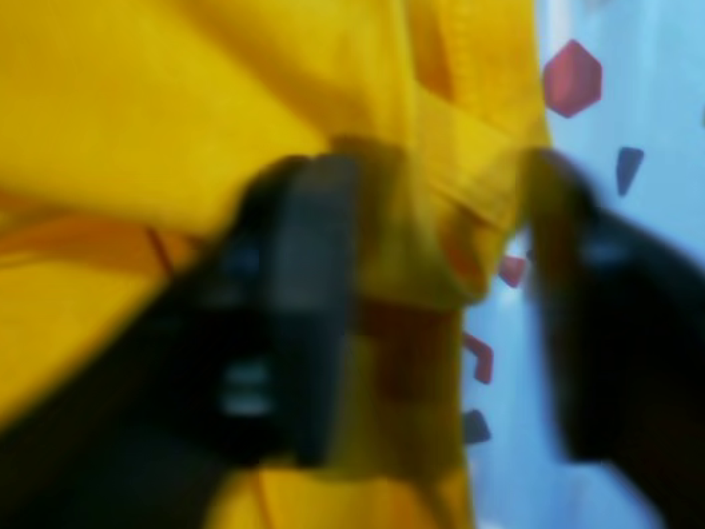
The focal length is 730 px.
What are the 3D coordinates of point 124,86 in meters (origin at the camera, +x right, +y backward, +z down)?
(-0.038, -0.126, -0.030)

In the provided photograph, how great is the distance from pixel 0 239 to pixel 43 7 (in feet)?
0.14

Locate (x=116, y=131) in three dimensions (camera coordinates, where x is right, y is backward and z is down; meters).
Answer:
(-0.039, -0.126, -0.022)

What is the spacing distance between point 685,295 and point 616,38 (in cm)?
7.4

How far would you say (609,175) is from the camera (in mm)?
136

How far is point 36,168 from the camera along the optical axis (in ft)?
0.42

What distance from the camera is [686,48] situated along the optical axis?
131mm

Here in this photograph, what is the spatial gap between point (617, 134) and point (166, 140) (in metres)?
0.08

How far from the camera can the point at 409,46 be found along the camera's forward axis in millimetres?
118

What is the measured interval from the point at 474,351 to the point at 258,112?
6.0 cm

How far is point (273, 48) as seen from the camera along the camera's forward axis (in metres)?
0.12

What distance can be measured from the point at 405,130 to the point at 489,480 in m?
0.07

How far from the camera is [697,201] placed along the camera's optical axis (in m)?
0.13

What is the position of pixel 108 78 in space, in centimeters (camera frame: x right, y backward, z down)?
(-4.0, -12.6, -3.1)

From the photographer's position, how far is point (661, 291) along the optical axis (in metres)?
0.08

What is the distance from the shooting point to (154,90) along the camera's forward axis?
0.411 ft

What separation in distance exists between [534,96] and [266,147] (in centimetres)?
4.9

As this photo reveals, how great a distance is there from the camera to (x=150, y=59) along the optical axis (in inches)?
4.91
